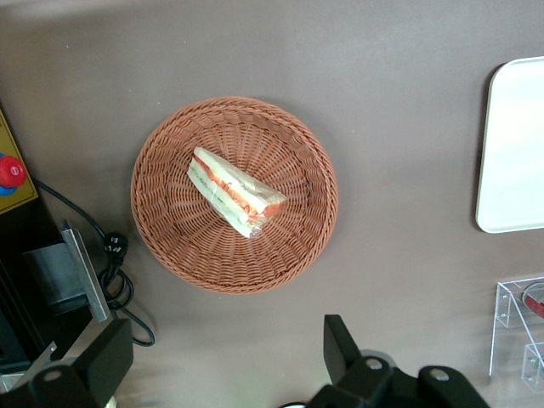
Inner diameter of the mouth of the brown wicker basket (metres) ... 0.27
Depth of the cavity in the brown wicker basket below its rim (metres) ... 0.04
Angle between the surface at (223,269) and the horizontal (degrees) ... 54
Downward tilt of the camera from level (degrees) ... 72
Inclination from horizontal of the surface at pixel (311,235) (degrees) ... 57
